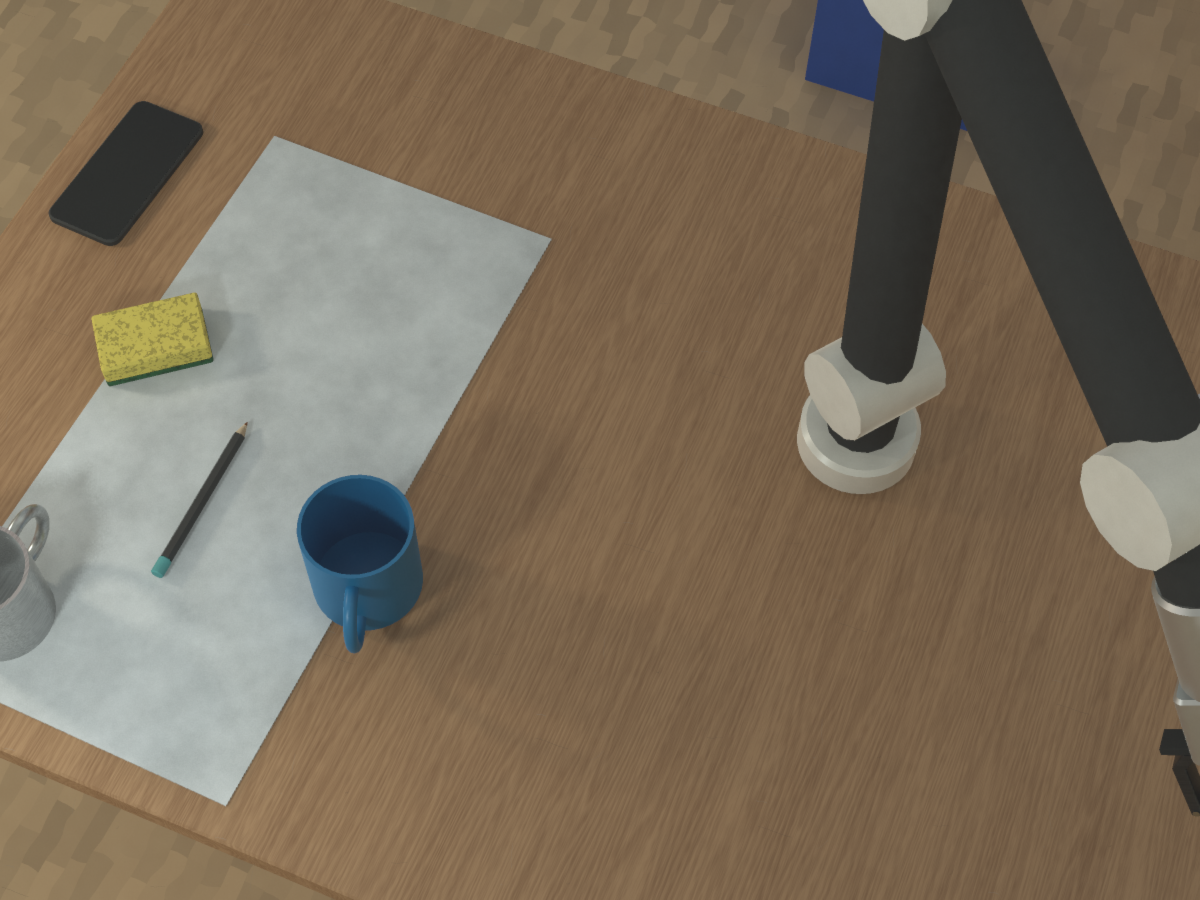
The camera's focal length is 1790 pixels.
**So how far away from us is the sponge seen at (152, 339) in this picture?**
4.8 ft

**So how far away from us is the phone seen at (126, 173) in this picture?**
5.1 ft

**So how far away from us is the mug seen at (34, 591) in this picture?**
4.3 ft

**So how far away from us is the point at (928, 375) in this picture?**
4.4 ft

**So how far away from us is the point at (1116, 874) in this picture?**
4.2 ft

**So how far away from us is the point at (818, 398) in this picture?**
4.5 ft

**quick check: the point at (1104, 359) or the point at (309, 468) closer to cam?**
The point at (1104, 359)

